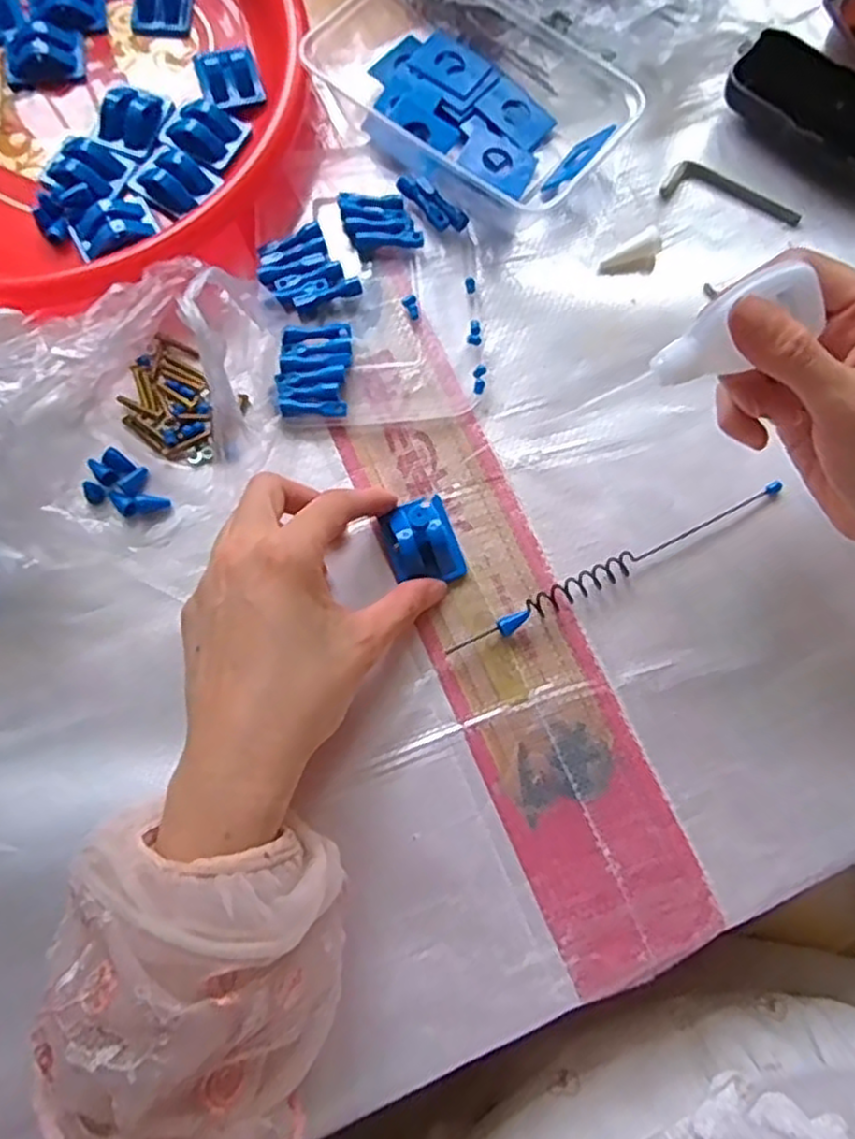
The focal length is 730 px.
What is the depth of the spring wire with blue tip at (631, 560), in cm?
36.5
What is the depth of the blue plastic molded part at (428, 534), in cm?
35.8
